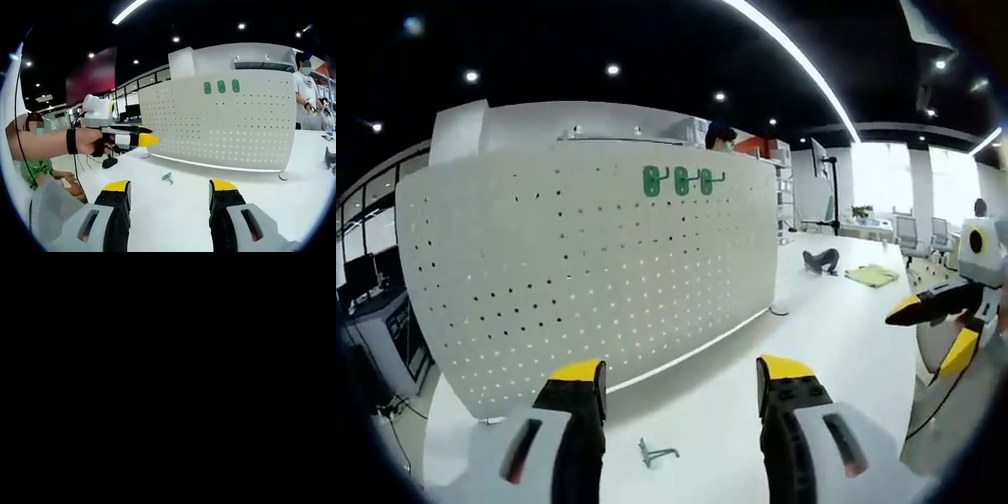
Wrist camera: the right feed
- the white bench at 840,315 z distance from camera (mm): 448
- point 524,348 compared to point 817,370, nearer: point 524,348
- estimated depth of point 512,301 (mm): 209
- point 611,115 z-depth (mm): 2443
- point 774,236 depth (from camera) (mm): 508
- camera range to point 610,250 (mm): 277
